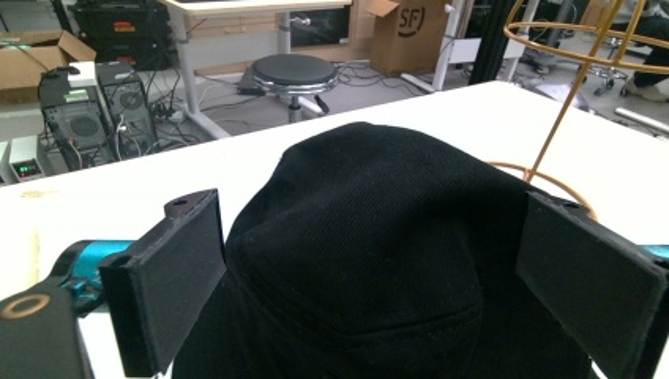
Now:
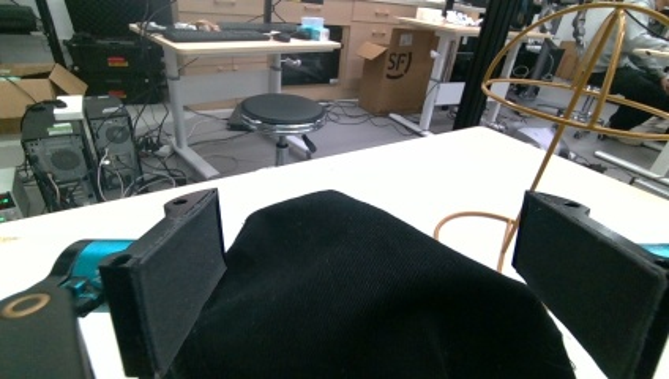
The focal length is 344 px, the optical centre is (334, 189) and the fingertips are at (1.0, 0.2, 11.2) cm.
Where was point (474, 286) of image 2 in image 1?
[503, 191]
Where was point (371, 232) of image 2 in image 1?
[408, 148]
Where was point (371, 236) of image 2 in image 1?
[408, 150]
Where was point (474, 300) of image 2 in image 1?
[499, 210]
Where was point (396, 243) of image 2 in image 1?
[432, 155]
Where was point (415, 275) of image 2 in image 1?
[450, 180]
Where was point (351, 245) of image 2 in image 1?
[390, 159]
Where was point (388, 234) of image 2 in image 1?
[424, 148]
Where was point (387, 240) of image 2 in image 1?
[423, 153]
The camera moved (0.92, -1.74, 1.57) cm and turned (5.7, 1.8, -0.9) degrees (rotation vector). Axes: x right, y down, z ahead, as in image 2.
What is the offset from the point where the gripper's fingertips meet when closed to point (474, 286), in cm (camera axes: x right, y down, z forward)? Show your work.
Same point in image 1: (503, 191)
Lens distortion: small
With the camera's turn undone = (503, 191) rotated by (-5.7, -1.8, 0.9) degrees = (490, 228)
Parallax in y = 228 − 286 = -58 px
Pixels from centre = 228 − 189 = 39 px
Depth = (focal length × move down − pixels from centre × move ahead) ÷ parallax = (344 × (-1.74) − 39 × 1.57) ÷ (-58) = (-598.56 − 61.23) ÷ (-58) = -659.79 ÷ (-58) = 11.4 cm
Right of the camera = (x − centre x) × depth ÷ focal length = (474 − 334) × 11.4 ÷ 344 = 4.6 cm
Down from the camera = (y − centre y) × depth ÷ focal length = (286 − 189) × 11.4 ÷ 344 = 3.2 cm
From the fingertips = (right, down, depth) − fingertips = (4.6, 3.2, 11.4) − (1.0, 0.2, 11.2) = (3.6, 3.0, 0.2) cm
Between the fingers? no
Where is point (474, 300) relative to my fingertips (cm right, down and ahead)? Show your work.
Same point in image 1: (499, 210)
Lens distortion: small
With the camera's turn undone = (499, 210) rotated by (-5.7, -1.8, 0.9) degrees = (487, 247)
Parallax in y = 247 − 300 = -53 px
Pixels from centre = 247 − 189 = 58 px
Depth = (focal length × move down − pixels from centre × move ahead) ÷ parallax = (344 × (-1.74) − 58 × 1.57) ÷ (-53) = (-598.56 − 91.06) ÷ (-53) = -689.62 ÷ (-53) = 13.0 cm
Right of the camera = (x − centre x) × depth ÷ focal length = (474 − 334) × 13.0 ÷ 344 = 5.3 cm
Down from the camera = (y − centre y) × depth ÷ focal length = (300 − 189) × 13.0 ÷ 344 = 4.2 cm
From the fingertips = (right, down, depth) − fingertips = (5.3, 4.2, 13.0) − (1.0, 0.2, 11.2) = (4.3, 4.0, 1.8) cm
Between the fingers? no
